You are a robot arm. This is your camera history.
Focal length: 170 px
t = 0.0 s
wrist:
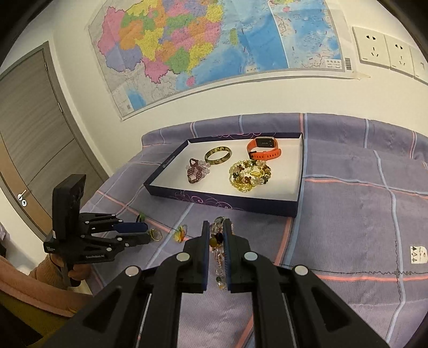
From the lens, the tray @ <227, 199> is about 9.1 in away.
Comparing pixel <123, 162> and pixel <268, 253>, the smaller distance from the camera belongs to pixel <268, 253>.
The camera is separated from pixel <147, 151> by 22.0 in.
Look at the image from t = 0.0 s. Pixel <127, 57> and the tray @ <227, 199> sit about 25.7 in from each other.
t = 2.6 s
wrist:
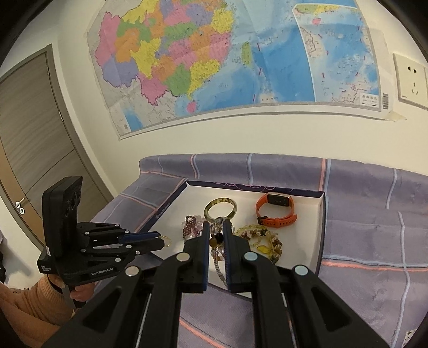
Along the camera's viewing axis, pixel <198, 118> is 15.2 in out.
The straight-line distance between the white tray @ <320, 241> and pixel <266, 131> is 9.2 in.
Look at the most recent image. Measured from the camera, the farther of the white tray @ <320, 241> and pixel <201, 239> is the white tray @ <320, 241>.
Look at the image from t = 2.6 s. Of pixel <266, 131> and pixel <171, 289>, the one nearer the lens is pixel <171, 289>.
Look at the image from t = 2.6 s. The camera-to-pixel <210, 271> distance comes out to 8.6 in.
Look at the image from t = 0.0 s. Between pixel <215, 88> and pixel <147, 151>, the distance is 12.9 in.
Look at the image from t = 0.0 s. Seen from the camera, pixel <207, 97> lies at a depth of 17.2 in.
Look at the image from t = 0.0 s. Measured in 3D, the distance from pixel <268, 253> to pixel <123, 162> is 46.3 in.
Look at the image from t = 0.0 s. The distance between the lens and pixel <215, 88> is 15.9 in.
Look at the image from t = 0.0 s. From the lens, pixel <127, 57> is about 16.5 in away.
